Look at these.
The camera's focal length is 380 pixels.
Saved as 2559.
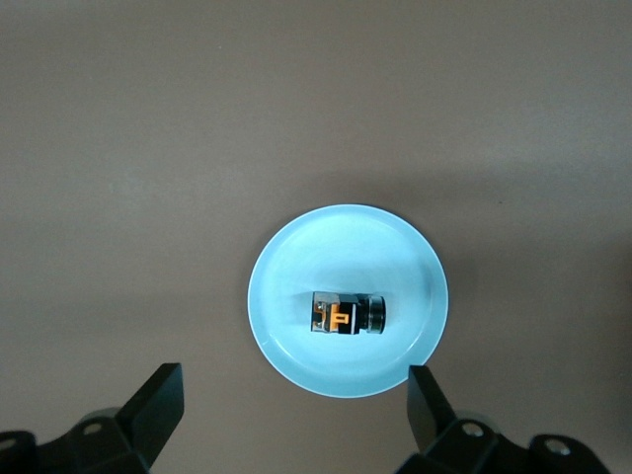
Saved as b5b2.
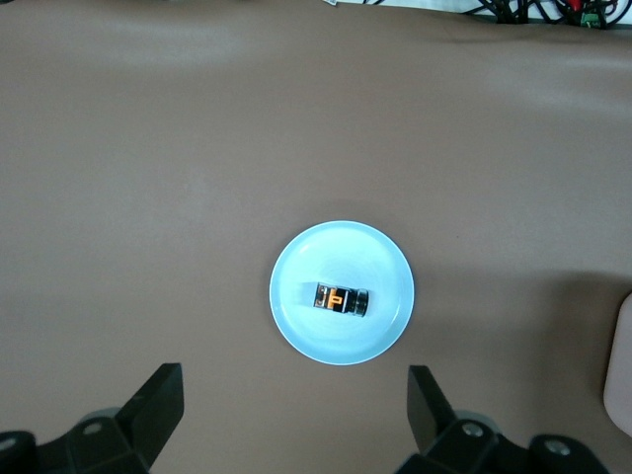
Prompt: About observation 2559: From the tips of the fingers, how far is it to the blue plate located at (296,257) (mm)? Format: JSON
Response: {"answer_mm": 206}

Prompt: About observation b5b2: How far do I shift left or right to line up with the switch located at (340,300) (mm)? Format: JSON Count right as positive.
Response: {"right_mm": 37}

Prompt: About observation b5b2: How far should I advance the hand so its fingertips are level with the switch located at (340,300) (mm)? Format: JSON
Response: {"answer_mm": 306}

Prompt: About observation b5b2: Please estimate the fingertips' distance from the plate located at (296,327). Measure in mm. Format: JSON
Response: {"answer_mm": 345}

